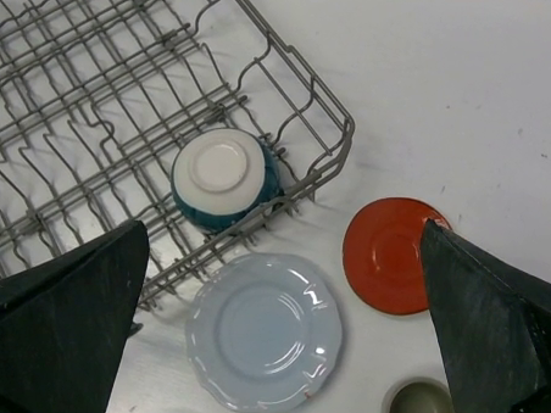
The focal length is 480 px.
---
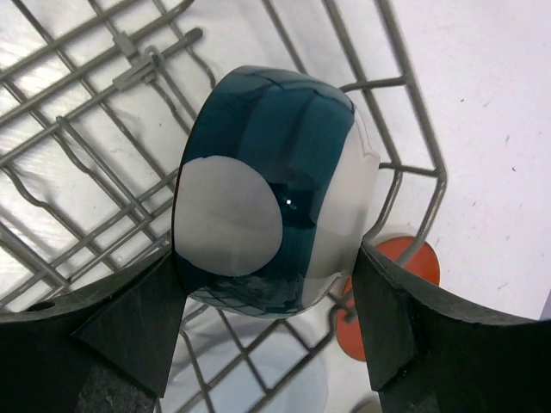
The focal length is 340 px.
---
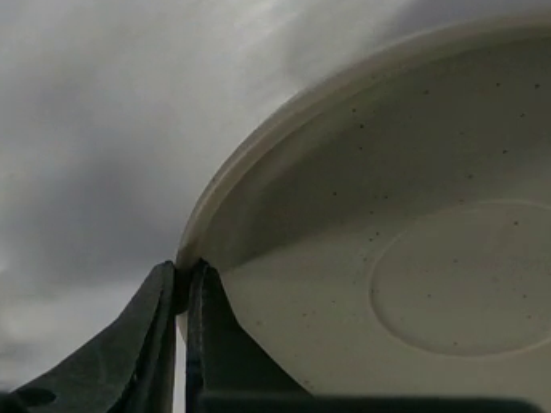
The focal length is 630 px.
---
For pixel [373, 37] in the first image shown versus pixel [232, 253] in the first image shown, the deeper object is pixel [373, 37] in the first image shown.
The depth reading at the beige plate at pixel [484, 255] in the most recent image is 16.2 cm.
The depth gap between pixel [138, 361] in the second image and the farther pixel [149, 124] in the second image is 10.1 cm.
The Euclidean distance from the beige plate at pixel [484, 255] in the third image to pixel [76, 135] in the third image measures 12.6 cm.
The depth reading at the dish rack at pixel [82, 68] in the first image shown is 59.9 cm.
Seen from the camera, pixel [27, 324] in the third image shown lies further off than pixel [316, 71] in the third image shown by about 12.8 cm.
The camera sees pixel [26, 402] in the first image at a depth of 9.0 cm.
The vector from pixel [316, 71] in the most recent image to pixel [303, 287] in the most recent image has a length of 5.5 cm.
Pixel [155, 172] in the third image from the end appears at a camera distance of 54.8 cm.
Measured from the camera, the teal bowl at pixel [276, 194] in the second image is 10.8 cm away.
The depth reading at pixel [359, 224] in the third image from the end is 50.0 cm.
